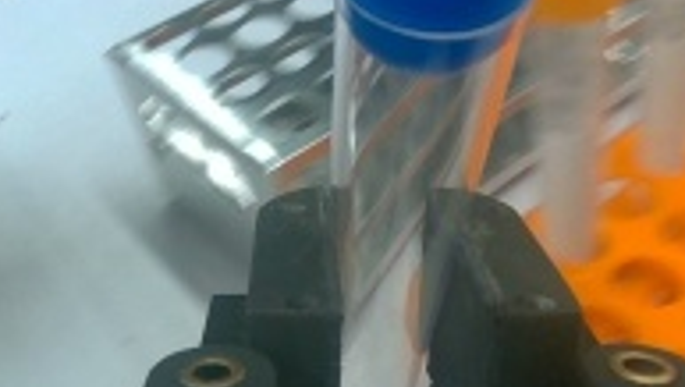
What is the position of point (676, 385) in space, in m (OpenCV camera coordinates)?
(0.031, 0.018, 0.070)

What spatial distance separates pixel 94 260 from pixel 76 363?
0.051 metres

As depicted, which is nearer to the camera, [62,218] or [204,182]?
[204,182]

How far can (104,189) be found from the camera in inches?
13.23

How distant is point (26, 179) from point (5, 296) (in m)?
0.074

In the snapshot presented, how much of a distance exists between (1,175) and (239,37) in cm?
15.7

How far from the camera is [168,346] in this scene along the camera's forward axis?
0.865 feet

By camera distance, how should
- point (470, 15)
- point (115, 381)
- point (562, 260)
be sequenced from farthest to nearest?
point (115, 381) → point (562, 260) → point (470, 15)

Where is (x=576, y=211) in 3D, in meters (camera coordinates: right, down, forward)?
(0.058, 0.005, 0.193)

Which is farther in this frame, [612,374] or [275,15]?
[275,15]

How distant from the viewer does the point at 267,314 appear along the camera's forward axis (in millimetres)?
75

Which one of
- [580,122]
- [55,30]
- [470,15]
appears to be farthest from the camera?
[55,30]

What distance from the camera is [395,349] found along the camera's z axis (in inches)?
3.62

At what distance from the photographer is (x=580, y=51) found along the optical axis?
16.4 centimetres

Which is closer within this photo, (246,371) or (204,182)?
(246,371)

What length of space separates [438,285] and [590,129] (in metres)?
0.106

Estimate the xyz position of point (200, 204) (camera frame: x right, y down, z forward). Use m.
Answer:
(-0.052, 0.004, 0.282)

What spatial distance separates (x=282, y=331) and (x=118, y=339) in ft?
0.693

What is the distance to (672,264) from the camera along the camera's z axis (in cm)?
19.8

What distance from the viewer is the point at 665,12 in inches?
7.70

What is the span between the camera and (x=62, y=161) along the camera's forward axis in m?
0.357

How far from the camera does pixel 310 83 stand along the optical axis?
24.1 cm
